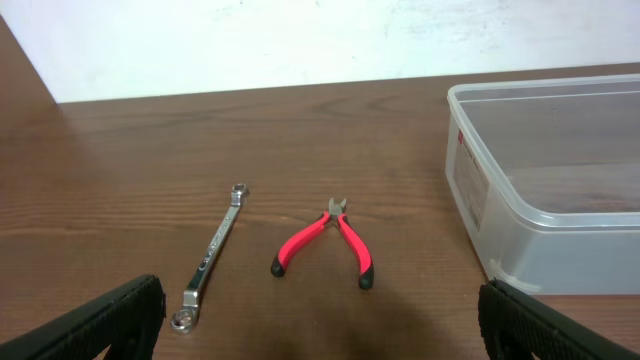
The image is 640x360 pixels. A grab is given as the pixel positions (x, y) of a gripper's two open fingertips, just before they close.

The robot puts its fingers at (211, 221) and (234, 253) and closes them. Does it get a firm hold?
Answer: No

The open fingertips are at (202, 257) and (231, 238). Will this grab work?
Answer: No

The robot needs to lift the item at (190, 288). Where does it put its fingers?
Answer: [[201, 247], [233, 248]]

